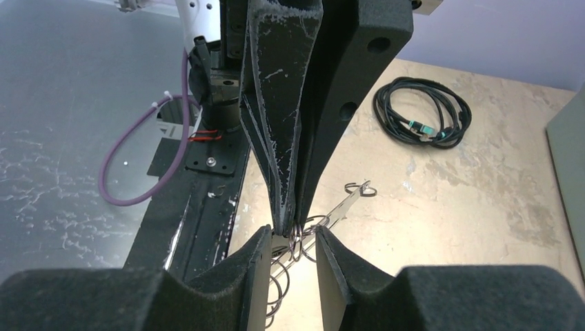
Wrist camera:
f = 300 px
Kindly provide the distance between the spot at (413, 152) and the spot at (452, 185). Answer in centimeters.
8.0cm

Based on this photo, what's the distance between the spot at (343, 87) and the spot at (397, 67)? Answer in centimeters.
57.6cm

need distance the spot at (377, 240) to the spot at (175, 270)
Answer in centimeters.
26.1cm

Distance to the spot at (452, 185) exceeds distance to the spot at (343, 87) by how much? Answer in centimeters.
36.3cm

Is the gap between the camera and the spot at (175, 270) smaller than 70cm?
yes

